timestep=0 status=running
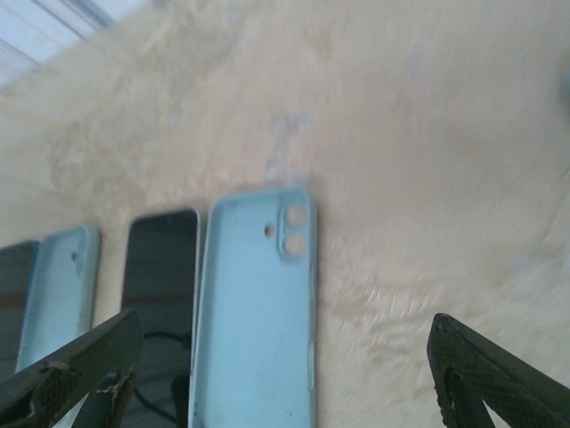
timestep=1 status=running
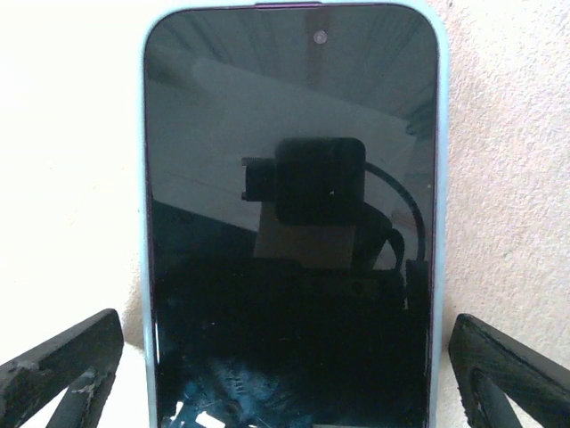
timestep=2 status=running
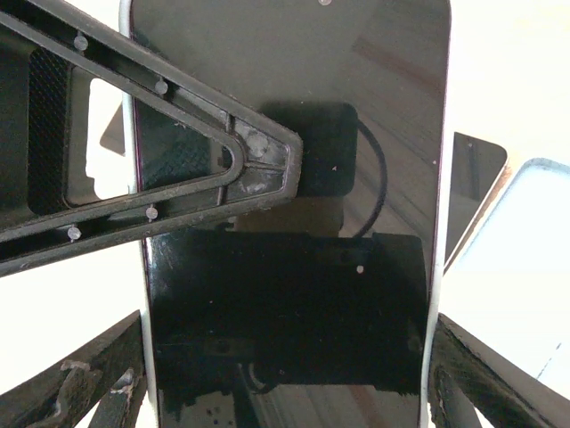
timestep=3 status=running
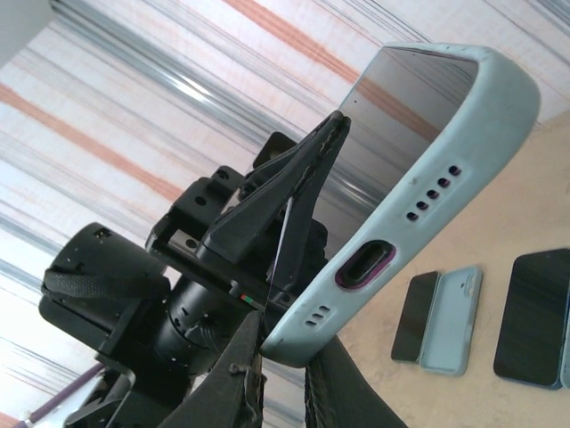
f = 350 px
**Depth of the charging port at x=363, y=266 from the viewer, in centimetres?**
6.7 centimetres

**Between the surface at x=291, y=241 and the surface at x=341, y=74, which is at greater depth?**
the surface at x=341, y=74

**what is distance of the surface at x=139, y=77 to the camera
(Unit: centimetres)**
84.7 centimetres

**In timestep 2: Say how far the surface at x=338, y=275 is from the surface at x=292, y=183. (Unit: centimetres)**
2.5 centimetres

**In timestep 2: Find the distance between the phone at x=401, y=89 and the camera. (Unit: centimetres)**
7.9 centimetres

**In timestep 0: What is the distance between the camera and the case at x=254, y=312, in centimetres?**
20.7 centimetres

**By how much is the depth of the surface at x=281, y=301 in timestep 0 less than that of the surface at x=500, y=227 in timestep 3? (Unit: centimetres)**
29.3 centimetres

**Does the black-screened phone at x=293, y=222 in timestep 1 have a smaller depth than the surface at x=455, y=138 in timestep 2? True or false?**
true

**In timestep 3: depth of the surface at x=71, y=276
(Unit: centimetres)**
21.9 centimetres

